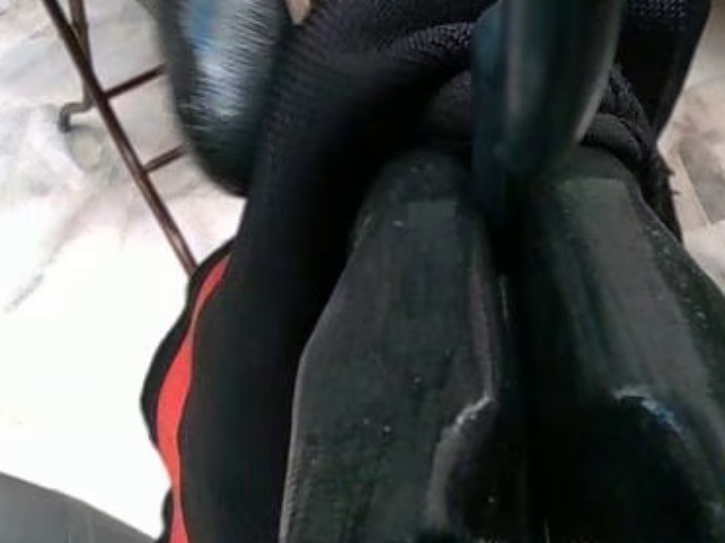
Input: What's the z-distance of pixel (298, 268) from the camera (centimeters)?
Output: 8.4
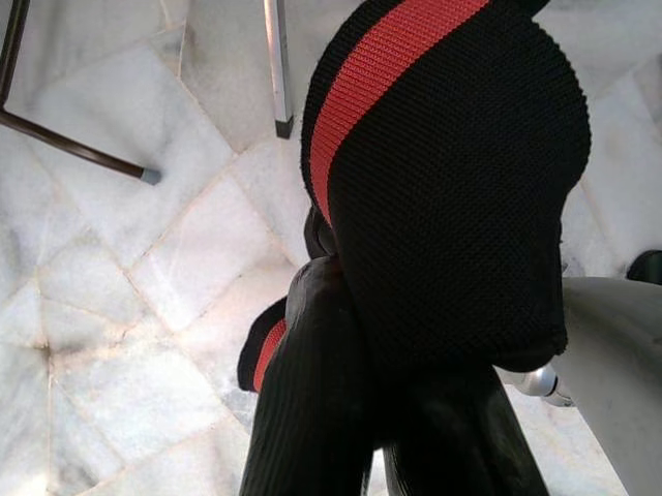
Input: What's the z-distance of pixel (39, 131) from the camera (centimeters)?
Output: 50.2
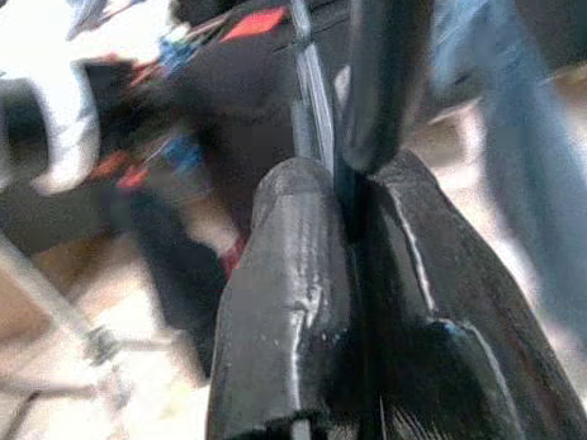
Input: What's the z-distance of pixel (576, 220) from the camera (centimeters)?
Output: 55.5
